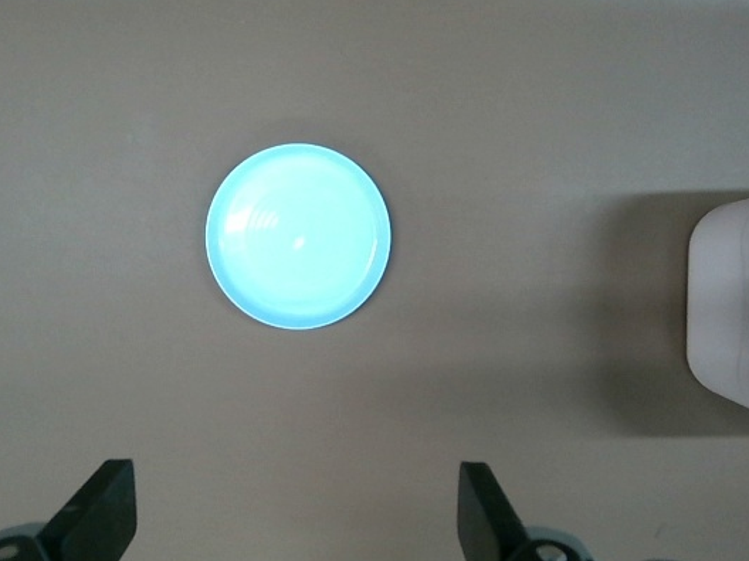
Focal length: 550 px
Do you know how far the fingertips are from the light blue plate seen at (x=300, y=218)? 0.416 m.
